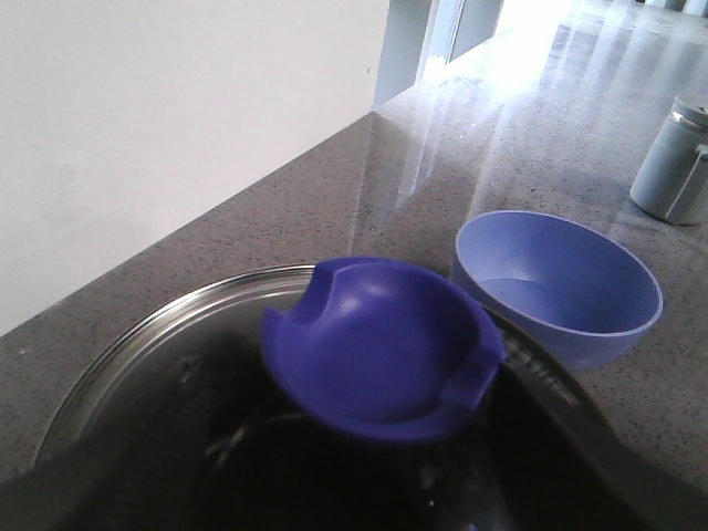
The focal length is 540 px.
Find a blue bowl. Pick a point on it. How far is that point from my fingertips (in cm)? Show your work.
Where the fingertips would meet: pixel (352, 398), depth: about 11.6 cm
Blue bowl: pixel (559, 279), depth: about 46.0 cm
Forward = object depth - fingertip depth = 46.0 - 11.6 = 34.4 cm
Right of the fingertips: about 17.2 cm
Down from the fingertips: about -0.3 cm
Straight-line distance = sqrt(forward^2 + right^2 + down^2) = sqrt(34.4^2 + 17.2^2 + (-0.3)^2) = 38.5 cm
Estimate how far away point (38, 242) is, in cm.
35.2
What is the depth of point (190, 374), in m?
0.099
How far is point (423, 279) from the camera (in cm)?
15.5
